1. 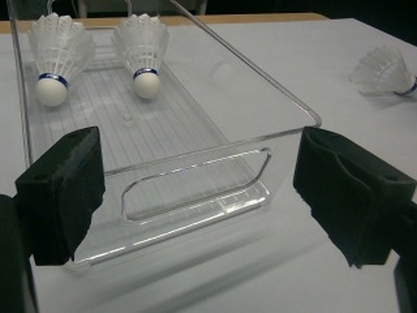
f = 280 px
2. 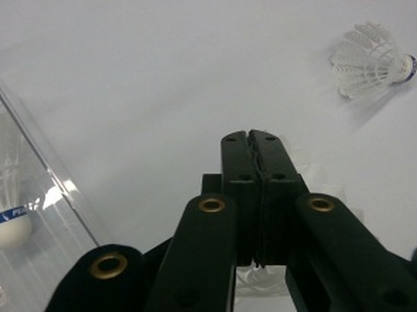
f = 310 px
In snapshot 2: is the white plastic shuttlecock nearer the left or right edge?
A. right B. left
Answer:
A
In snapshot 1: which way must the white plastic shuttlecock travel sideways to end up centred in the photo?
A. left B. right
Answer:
B
